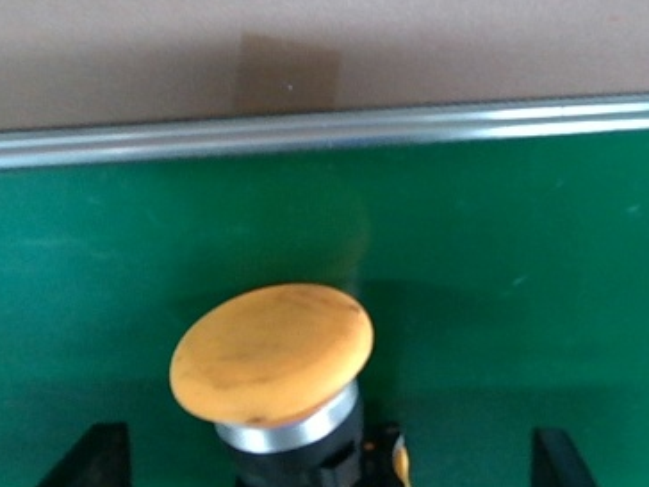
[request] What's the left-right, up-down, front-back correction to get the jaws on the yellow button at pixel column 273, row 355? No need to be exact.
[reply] 11 mm left; 30 mm up; 22 mm back
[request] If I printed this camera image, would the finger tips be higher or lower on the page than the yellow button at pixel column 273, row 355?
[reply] lower
